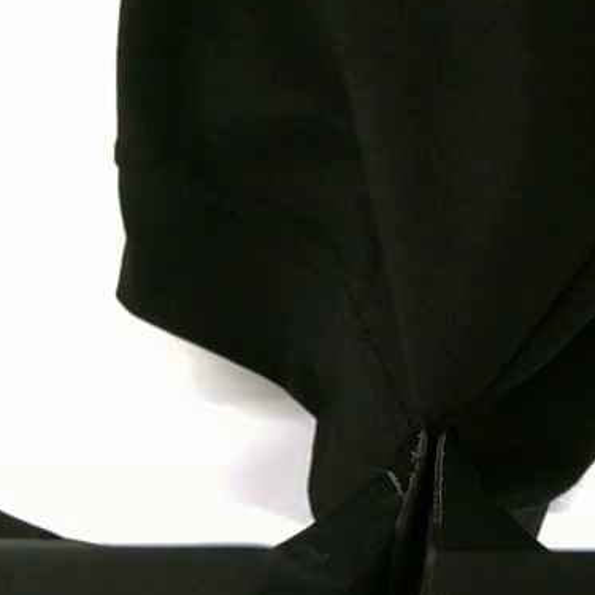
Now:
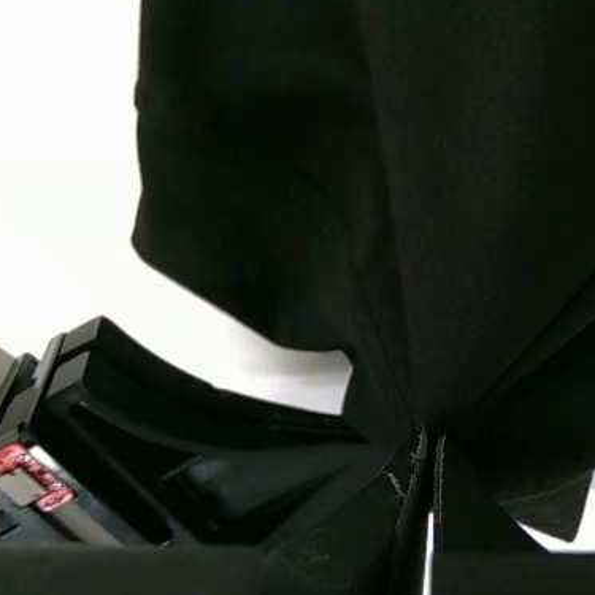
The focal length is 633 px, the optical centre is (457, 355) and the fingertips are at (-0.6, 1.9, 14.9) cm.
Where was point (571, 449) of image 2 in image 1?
[557, 460]
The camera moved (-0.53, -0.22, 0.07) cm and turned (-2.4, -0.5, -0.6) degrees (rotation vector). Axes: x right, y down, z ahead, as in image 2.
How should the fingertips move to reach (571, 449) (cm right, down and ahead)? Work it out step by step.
Match in image 1: (557, 460)
Lens distortion: too large to triangulate
Depth by eye ≈ 21.8 cm
Right of the camera = (x − centre x) × depth ÷ focal length = (571 − 457) × 21.8 ÷ 633 = 3.9 cm
Down from the camera = (y − centre y) × depth ÷ focal length = (449 − 355) × 21.8 ÷ 633 = 3.2 cm
From the fingertips = (right, down, depth) − fingertips = (3.9, 3.2, 21.8) − (-0.6, 1.9, 14.9) = (4.5, 1.3, 6.9) cm
Between the fingers? no
